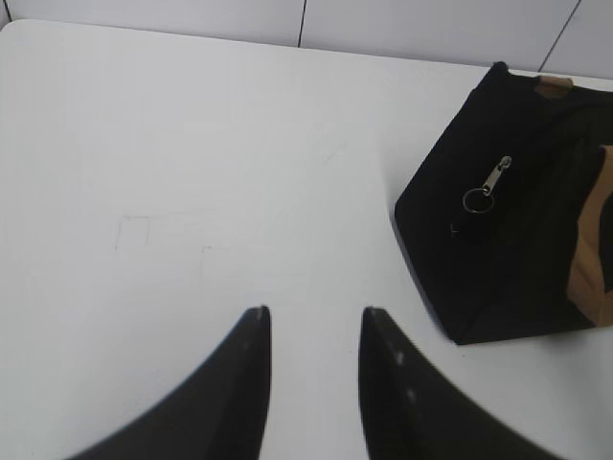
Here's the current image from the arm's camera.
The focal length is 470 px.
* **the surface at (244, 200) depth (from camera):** 43.7 cm.
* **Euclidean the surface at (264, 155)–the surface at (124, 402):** 26.7 cm.
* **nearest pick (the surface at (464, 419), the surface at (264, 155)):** The surface at (464, 419).
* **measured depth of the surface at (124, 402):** 30.5 cm.
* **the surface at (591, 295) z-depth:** 32.1 cm.
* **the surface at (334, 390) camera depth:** 33.3 cm.
